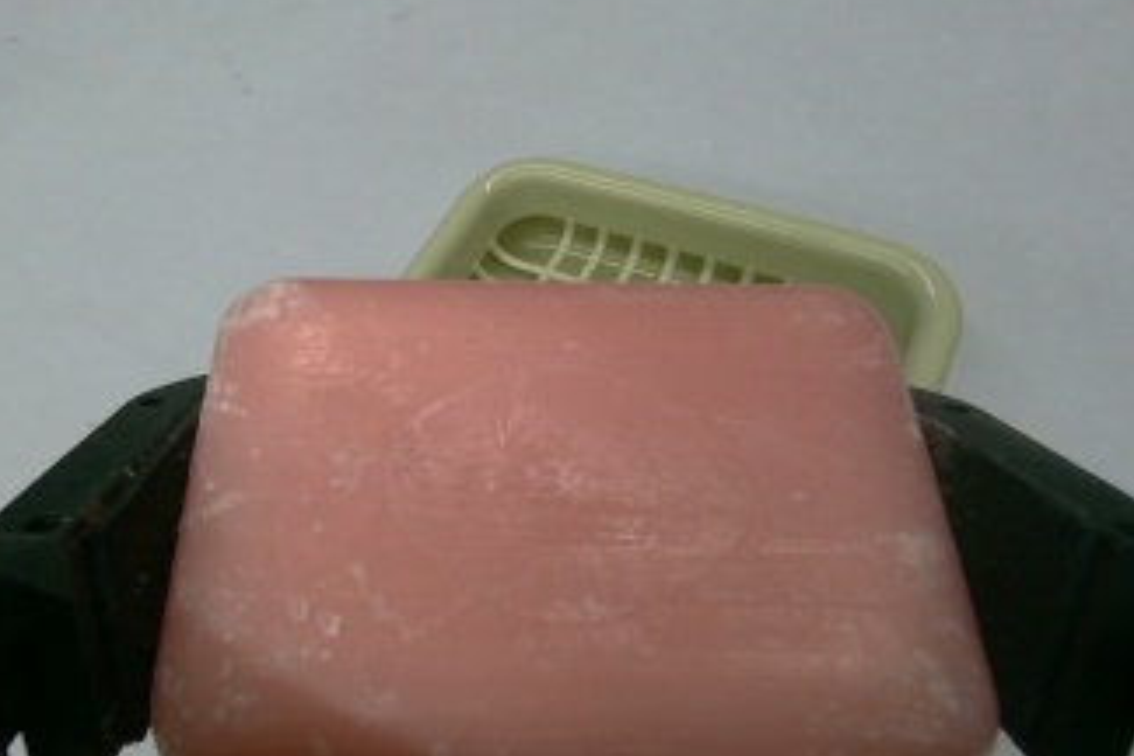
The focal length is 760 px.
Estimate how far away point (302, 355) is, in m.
0.078
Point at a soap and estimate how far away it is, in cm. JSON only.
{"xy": [568, 558], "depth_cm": 6.7}
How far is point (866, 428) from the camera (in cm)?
7.3
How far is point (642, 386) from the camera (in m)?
0.075
